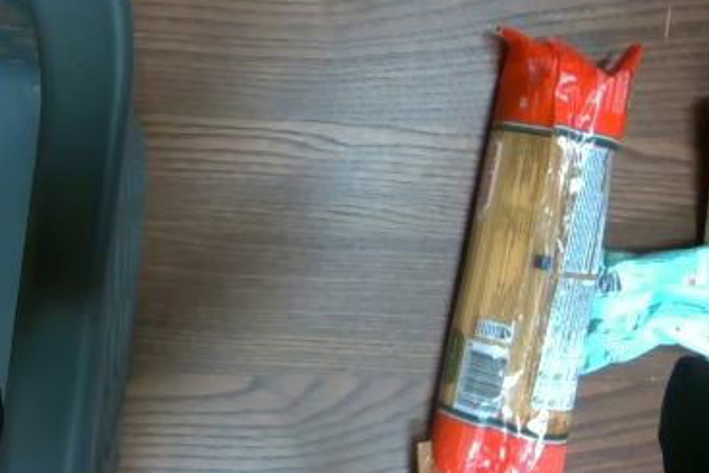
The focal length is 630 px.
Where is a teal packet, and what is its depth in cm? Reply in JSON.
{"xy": [680, 296], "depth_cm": 38.8}
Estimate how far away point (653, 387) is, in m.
0.087
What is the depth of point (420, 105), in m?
0.403
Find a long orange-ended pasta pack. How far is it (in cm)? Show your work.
Location: (493, 454)
Opposite edges: (464, 266), (593, 290)
Size in pixels = √((593 - 464)² + (290 - 266)²) = 131 px
True size ≈ 7.7 cm
Depth = focal length · true size / size in pixels = 630 · 7.7 / 131 = 37.0 cm
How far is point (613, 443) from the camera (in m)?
0.418
